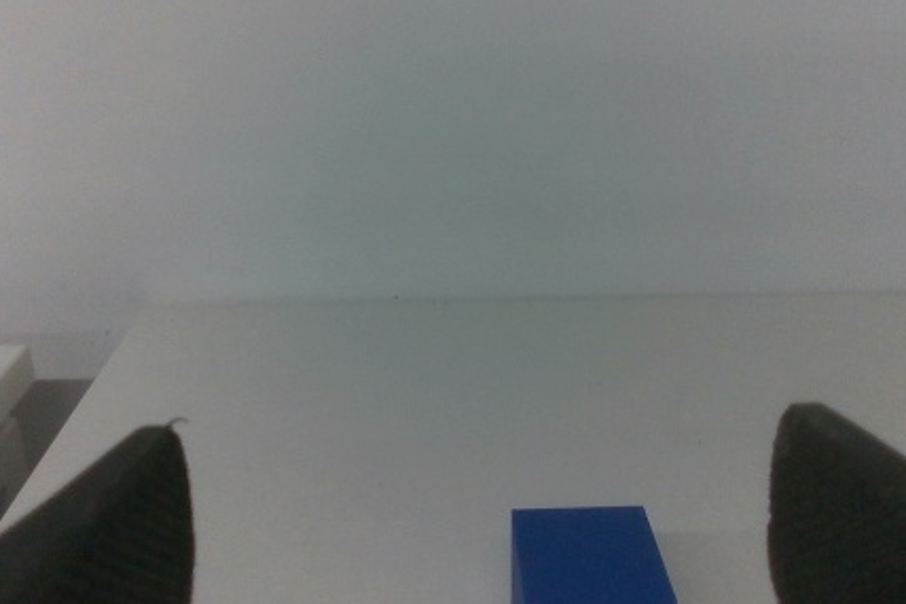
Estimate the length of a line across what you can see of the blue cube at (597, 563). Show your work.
Real size ≈ 5.3 cm
Opposite edges: (511, 563), (663, 563)
Size in the image = 663 - 511 = 152 px
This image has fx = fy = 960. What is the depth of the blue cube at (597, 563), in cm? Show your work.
Distance = focal length · real size / size in the image = 960 · 5.3 / 152 = 33.5 cm
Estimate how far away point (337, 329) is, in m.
0.620
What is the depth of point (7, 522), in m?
0.454
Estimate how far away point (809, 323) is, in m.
0.614
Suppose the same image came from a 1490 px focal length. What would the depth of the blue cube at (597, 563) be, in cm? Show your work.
Distance = focal length · real size / size in the image = 1490 · 5.3 / 152 = 52.0 cm
